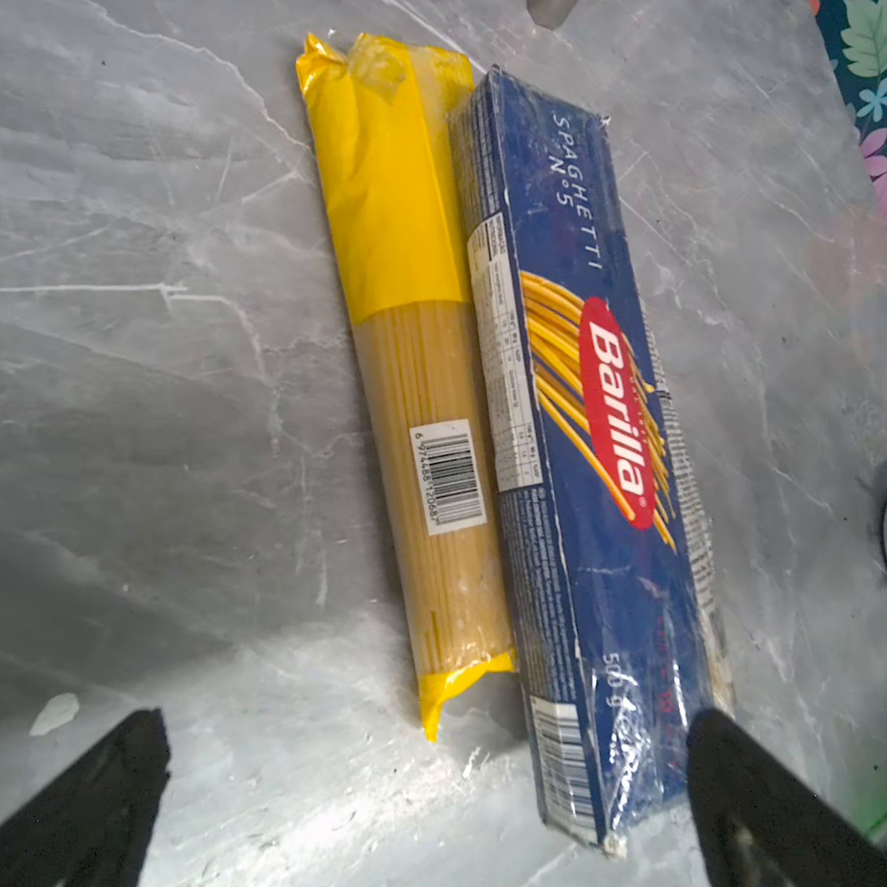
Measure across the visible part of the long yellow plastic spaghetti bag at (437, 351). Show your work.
Physical span ≈ 25.4 cm
Endpoints: (377, 37), (499, 671)
Apparent span = √((499 − 377)² + (671 − 37)²) = 646 px
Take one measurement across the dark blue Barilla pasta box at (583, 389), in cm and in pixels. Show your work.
Physical span ≈ 25.5 cm
Endpoints: (547, 96), (637, 820)
Apparent span = √((637 − 547)² + (820 − 96)²) = 730 px
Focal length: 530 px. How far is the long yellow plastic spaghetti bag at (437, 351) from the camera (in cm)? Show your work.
Depth = focal length × physical span ÷ apparent span = 530 × 25.4 ÷ 646 = 20.8 cm
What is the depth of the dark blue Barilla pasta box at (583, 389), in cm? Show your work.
Depth = focal length × physical span ÷ apparent span = 530 × 25.5 ÷ 730 = 18.5 cm
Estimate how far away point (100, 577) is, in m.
0.178
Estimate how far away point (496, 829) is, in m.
0.214
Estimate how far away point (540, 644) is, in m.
0.183
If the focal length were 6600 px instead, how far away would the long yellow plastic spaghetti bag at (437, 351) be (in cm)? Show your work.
Depth = focal length × physical span ÷ apparent span = 6600 × 25.4 ÷ 646 = 259.5 cm
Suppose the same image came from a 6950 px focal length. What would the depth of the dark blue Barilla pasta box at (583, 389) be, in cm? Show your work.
Depth = focal length × physical span ÷ apparent span = 6950 × 25.5 ÷ 730 = 242.8 cm
